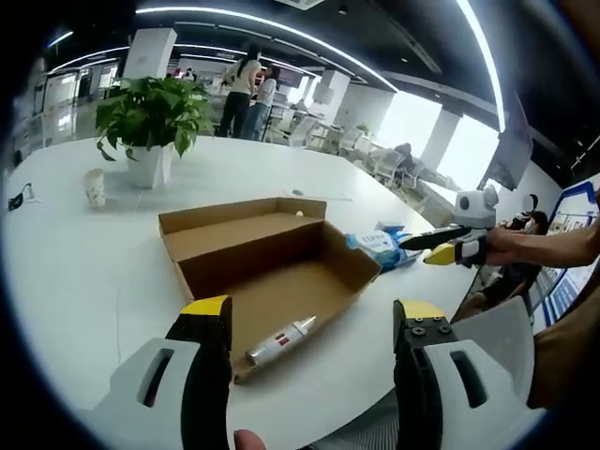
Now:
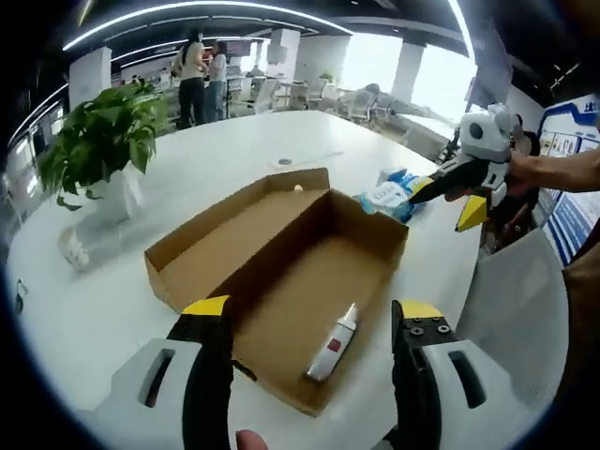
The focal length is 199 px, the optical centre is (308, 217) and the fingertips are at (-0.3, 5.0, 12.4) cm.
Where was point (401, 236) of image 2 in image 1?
[372, 274]
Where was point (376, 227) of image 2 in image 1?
[353, 261]
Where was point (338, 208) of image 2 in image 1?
[326, 238]
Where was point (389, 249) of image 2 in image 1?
[360, 283]
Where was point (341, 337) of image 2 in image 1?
[291, 337]
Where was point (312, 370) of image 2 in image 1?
[255, 354]
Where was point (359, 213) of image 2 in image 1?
[342, 245]
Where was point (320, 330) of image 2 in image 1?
[275, 325]
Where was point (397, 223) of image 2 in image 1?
[372, 261]
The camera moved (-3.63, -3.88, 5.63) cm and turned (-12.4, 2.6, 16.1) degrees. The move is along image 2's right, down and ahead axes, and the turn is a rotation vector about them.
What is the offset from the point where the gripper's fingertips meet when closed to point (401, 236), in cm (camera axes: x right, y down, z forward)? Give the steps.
Match in image 1: (372, 274)
Lens distortion: small
Corrected for the turn = (372, 274) rotated by (12.4, -2.6, -16.1) degrees = (367, 212)
Shift in x = 367 − 401 = -34 px
Pixels from centre = 367 − 308 = 59 px
Depth = (focal length × move right − pixels from centre × move ahead) ÷ shift = (199 × (-3.63) − 59 × 5.63) ÷ (-34) = (-722.37 − 332.17) ÷ (-34) = -1054.54 ÷ (-34) = 31.0 cm
Right of the camera ≈ 15.9 cm
Down from the camera ≈ 3.2 cm
From the fingertips = (right, down, depth) − fingertips = (15.9, 3.2, 31.0) − (-0.3, 5.0, 12.4) = (16.2, -1.8, 18.6) cm
Between the fingers? no
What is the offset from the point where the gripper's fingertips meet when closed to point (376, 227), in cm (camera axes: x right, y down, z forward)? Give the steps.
Match in image 1: (353, 261)
Lens distortion: small
Corrected for the turn = (353, 261) rotated by (12.4, -2.6, -16.1) degrees = (347, 205)
Shift in x = 347 − 376 = -29 px
Pixels from centre = 347 − 308 = 39 px
Depth = (focal length × move right − pixels from centre × move ahead) ÷ shift = (199 × (-3.63) − 39 × 5.63) ÷ (-29) = (-722.37 − 219.57) ÷ (-29) = -941.94 ÷ (-29) = 32.5 cm
Right of the camera ≈ 11.6 cm
Down from the camera ≈ 1.6 cm
From the fingertips = (right, down, depth) − fingertips = (11.6, 1.6, 32.5) − (-0.3, 5.0, 12.4) = (11.9, -3.4, 20.1) cm
Between the fingers? no
